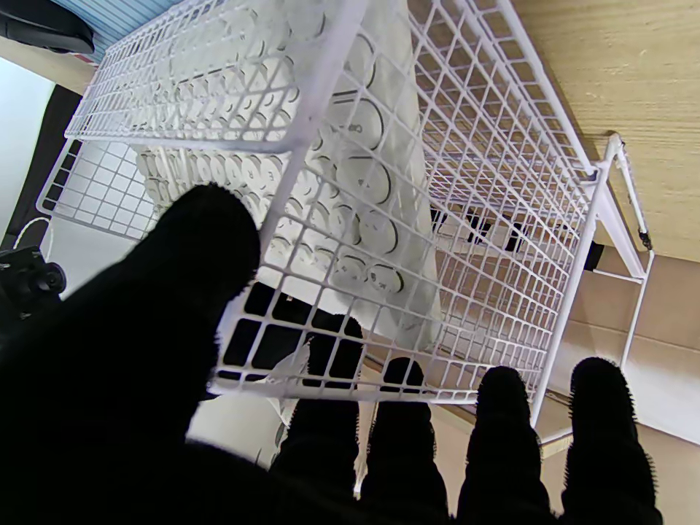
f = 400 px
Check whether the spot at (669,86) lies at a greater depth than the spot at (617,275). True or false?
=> False
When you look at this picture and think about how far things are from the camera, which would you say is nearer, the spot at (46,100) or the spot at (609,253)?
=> spot at (609,253)
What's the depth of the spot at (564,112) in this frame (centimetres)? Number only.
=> 21.2
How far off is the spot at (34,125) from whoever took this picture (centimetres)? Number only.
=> 68.9
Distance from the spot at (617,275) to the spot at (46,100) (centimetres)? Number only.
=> 88.1
